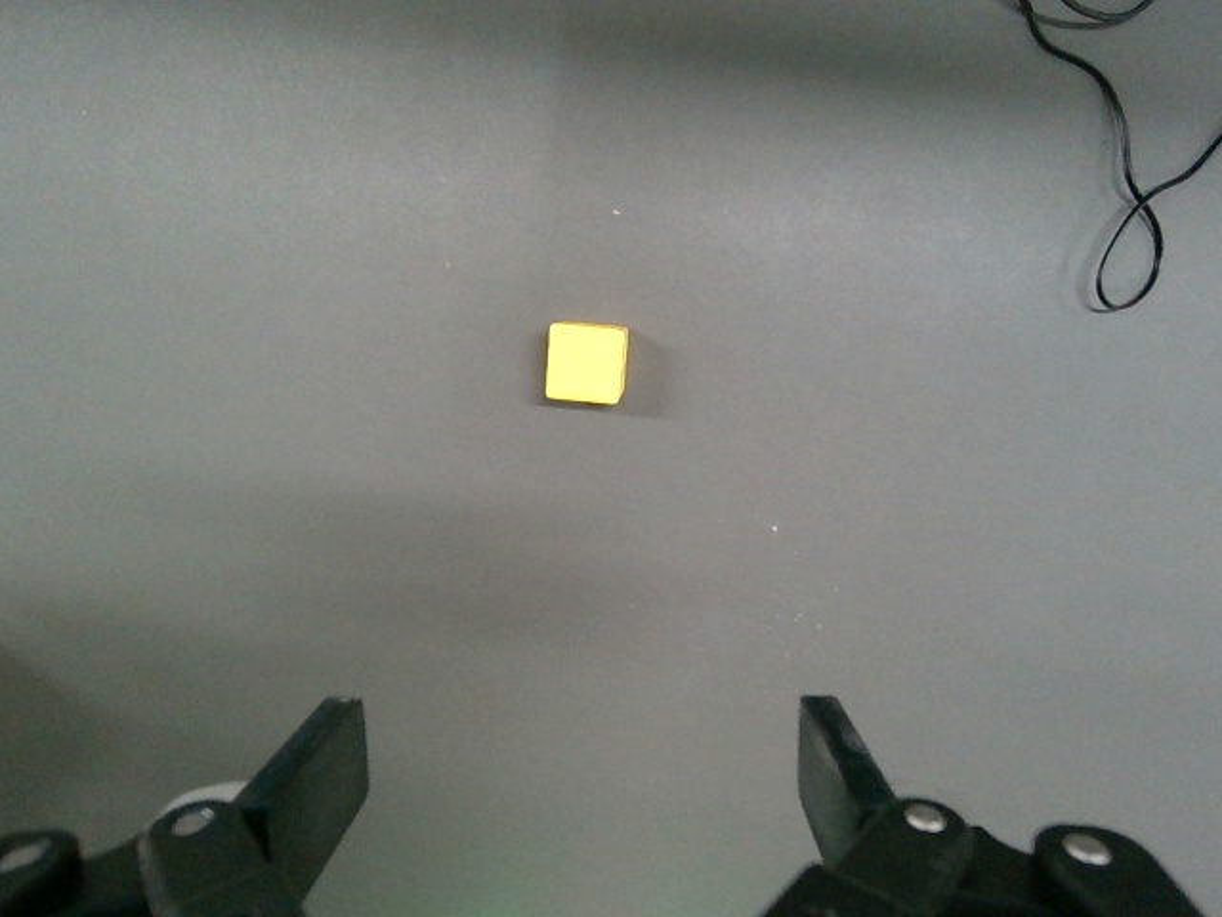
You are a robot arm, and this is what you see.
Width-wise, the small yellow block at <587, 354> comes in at 2.0 inches.
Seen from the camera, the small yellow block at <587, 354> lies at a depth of 19.3 inches.
